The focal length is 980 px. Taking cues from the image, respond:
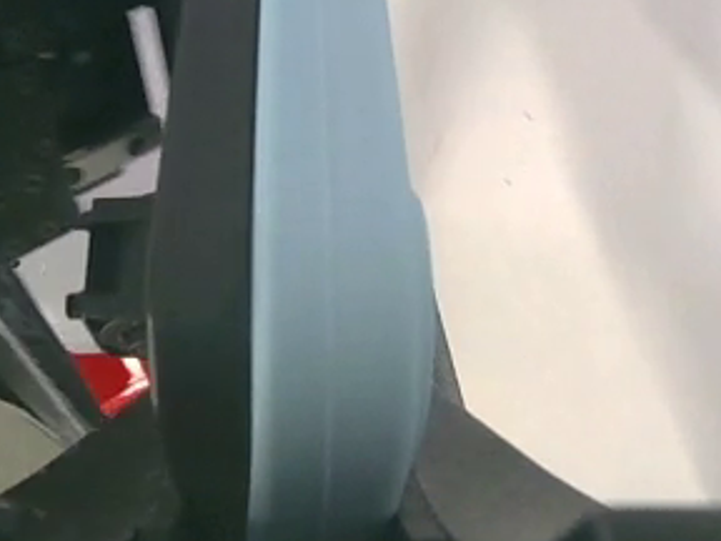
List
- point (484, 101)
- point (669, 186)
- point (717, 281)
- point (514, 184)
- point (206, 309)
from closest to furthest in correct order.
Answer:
point (206, 309), point (717, 281), point (669, 186), point (514, 184), point (484, 101)

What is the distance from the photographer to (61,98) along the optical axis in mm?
233

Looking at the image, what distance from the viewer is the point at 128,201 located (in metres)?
0.49

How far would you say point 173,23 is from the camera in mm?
232

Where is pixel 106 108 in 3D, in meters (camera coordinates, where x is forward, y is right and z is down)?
(0.244, -0.065, -0.041)

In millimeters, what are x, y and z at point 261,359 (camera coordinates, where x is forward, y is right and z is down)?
(69, -7, 6)

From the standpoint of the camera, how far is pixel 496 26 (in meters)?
0.40

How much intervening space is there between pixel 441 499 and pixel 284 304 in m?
0.02

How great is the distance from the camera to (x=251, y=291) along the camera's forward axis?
70 millimetres

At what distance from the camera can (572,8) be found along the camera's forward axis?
335mm

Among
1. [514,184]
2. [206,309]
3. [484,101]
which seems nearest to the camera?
[206,309]

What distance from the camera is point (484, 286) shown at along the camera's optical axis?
0.39 m

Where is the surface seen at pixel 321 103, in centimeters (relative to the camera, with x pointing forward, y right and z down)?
(7.8, -0.3, -1.3)

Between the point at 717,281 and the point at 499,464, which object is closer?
the point at 499,464

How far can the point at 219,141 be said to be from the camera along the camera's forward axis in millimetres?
79

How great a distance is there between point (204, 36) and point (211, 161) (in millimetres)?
15

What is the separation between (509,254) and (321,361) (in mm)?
306

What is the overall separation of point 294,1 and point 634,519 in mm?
62

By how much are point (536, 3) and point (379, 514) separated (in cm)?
31.7

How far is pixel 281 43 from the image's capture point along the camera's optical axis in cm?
8.2

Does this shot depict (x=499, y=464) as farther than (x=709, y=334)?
No

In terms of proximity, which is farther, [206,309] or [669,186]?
[669,186]
